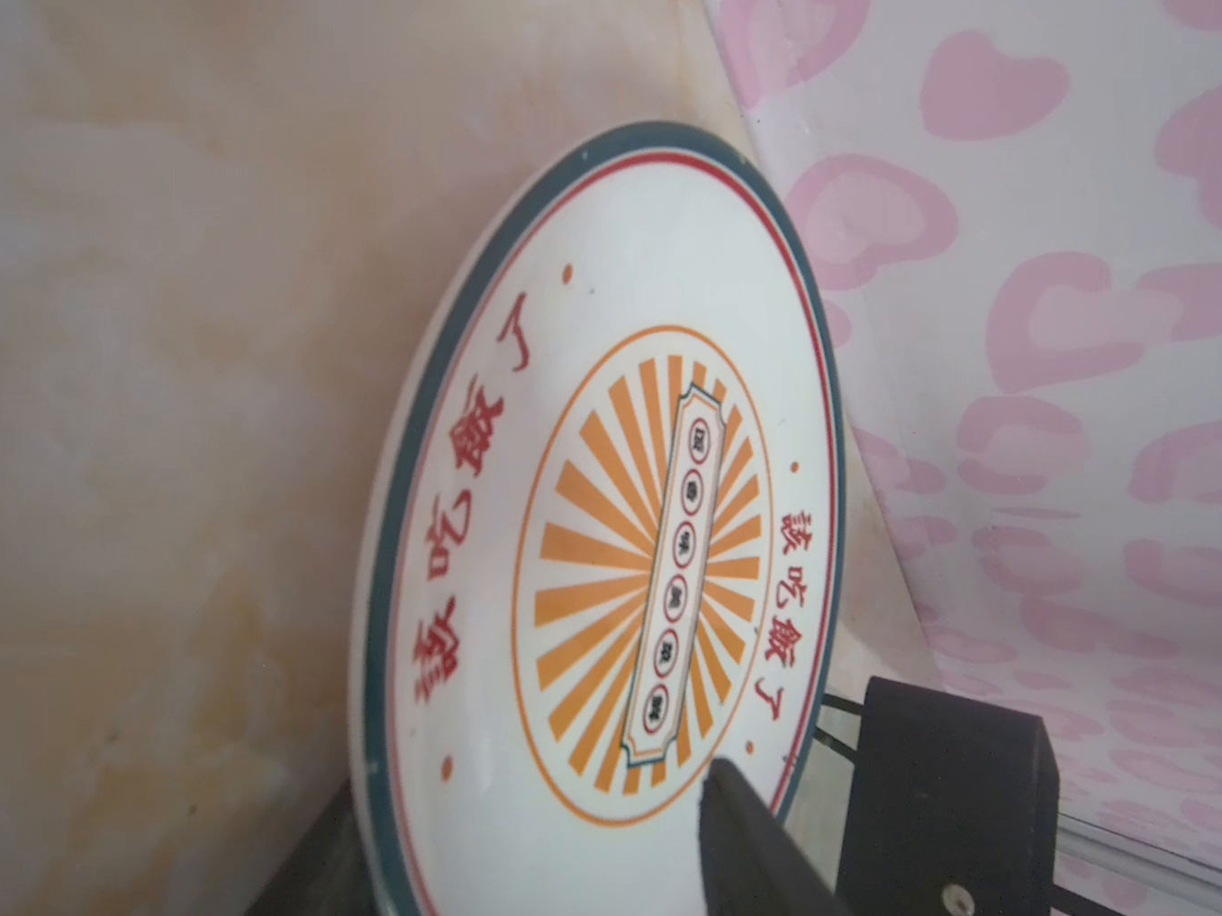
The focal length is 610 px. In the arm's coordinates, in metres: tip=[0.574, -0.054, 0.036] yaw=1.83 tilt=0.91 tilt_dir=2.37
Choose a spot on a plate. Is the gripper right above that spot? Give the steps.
Plate: at (598, 586)
Spot straight below the gripper: (448, 750)
Error right in the picture ~ 0.042 m
Error up in the picture ~ 0.020 m
Picture right, in the arm's axes = (cos(yaw), sin(yaw)) = (cos(1.83), sin(1.83)) = (-0.256, 0.967)
Picture up, in the arm's axes = (-sin(yaw), cos(yaw)) = (-0.967, -0.256)
Move = error right * picture right + error up * picture up = 0.042 * (-0.256, 0.967) + 0.020 * (-0.967, -0.256) = (-0.030, 0.035) m
New position = tip + move = (0.574, -0.054) + (-0.030, 0.035) = (0.544, -0.019) m
Length of the move = sqrt((-0.030)**2 + 0.035**2) = 0.046 m
Lined up (within 0.02 m)? 0.046 >= 0.02, so no
